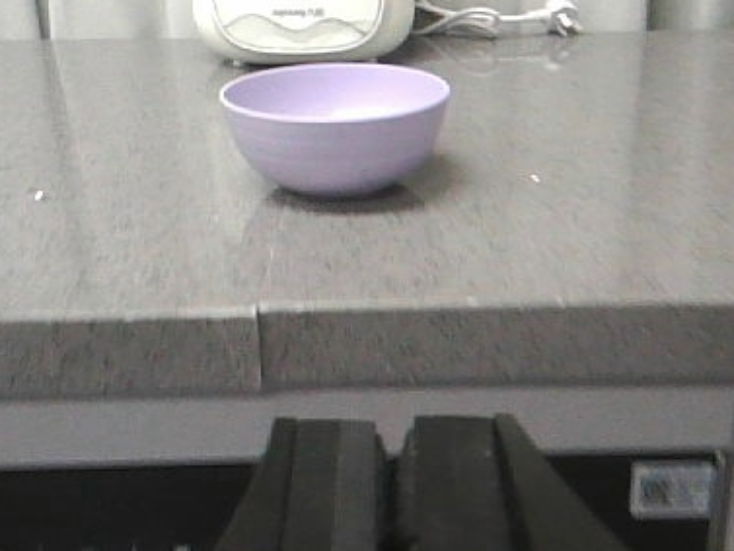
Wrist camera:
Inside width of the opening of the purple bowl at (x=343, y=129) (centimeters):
13
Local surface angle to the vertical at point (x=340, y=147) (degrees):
18
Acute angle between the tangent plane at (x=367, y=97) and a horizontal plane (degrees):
58
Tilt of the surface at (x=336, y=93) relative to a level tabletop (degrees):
59
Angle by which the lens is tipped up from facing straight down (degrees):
65
